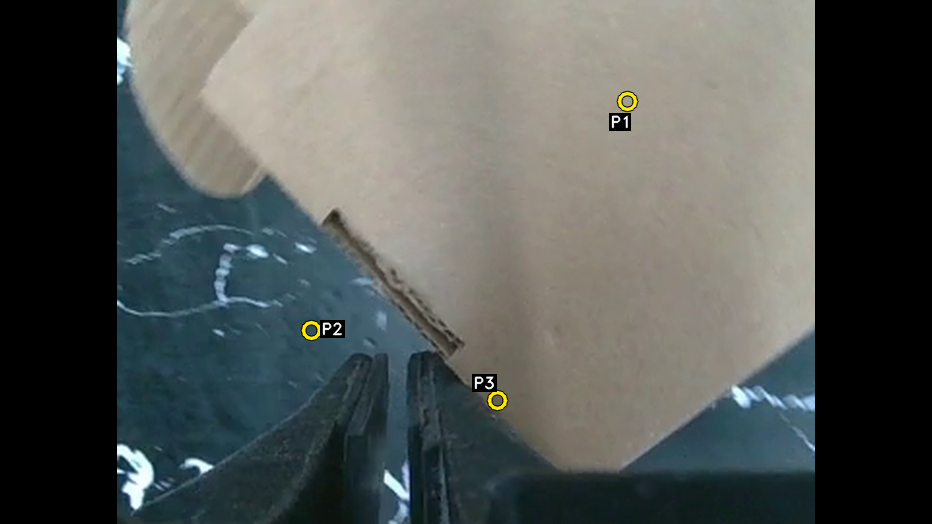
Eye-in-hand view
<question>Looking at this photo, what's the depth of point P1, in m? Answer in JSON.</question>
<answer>{"value_m": 0.105}</answer>
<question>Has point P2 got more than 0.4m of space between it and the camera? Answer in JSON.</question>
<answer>{"value": false}</answer>
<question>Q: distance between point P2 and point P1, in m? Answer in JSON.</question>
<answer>{"value_m": 0.109}</answer>
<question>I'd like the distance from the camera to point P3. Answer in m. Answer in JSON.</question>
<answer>{"value_m": 0.121}</answer>
